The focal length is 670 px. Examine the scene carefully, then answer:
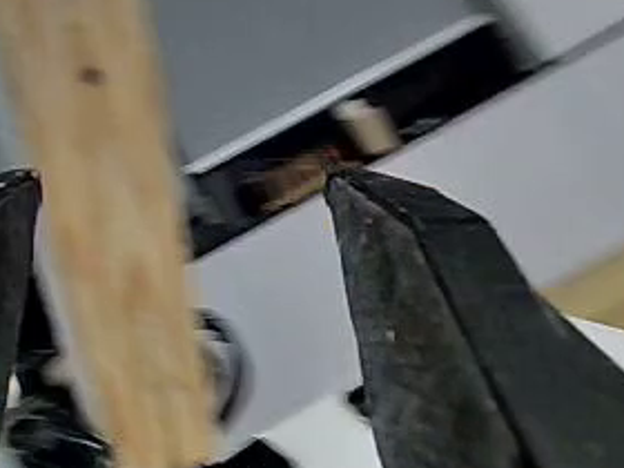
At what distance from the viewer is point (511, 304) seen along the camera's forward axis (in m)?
0.069

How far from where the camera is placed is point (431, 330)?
0.232 ft

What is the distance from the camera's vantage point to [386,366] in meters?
0.083

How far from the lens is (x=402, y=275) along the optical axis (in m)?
0.077

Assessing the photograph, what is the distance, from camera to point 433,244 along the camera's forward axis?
0.243 ft

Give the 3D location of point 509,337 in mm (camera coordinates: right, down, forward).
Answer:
(17, 9, 66)

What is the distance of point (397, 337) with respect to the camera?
79 mm

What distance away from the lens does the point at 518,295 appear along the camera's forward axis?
7.0cm

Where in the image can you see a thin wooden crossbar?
[34, 12]

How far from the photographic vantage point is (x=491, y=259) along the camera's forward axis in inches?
2.91
